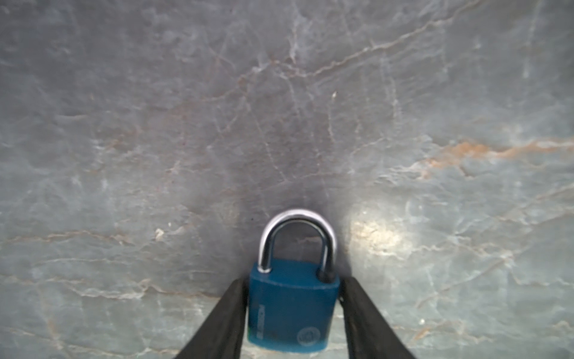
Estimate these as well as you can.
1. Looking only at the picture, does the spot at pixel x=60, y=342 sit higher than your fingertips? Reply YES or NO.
NO
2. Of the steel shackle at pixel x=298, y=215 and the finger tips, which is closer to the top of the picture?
the steel shackle at pixel x=298, y=215
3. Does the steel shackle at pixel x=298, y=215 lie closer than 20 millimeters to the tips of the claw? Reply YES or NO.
NO
